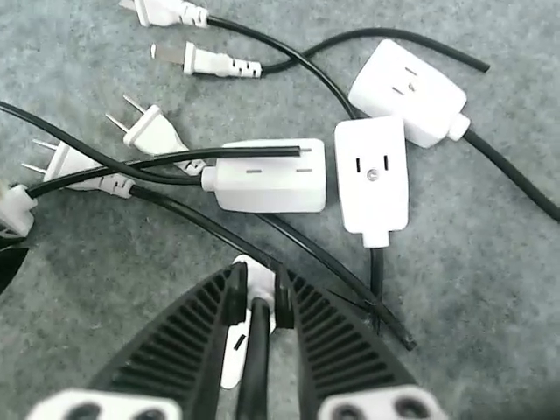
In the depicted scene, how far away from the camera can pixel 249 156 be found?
0.559ft

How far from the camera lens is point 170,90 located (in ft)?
0.682

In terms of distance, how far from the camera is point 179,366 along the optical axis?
8.6 centimetres

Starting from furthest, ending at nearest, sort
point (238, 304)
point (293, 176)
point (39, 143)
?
point (39, 143)
point (293, 176)
point (238, 304)

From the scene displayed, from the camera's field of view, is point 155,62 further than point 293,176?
Yes

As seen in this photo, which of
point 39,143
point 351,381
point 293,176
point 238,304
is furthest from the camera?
point 39,143

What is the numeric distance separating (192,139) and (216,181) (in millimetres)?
39

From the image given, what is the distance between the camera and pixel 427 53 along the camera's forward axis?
0.212 m

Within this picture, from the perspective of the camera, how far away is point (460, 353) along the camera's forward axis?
17.8cm

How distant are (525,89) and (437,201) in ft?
0.260

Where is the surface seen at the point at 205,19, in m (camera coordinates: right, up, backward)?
(-0.043, 0.097, -0.202)

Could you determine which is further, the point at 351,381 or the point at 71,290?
the point at 71,290

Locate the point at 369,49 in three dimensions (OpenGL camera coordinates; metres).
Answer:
(0.043, 0.087, -0.213)

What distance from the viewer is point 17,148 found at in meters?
0.202

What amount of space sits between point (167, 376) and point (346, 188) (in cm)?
11.5

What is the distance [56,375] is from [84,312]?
29 mm

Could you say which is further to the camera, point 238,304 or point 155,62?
point 155,62

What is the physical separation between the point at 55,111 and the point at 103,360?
0.420 ft

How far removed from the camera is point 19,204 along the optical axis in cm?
18.1

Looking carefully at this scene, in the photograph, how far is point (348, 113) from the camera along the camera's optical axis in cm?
20.2

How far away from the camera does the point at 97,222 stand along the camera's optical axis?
0.193 meters

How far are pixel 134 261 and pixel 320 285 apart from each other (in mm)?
89

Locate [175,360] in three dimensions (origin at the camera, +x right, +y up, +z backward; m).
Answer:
(-0.025, -0.032, -0.086)
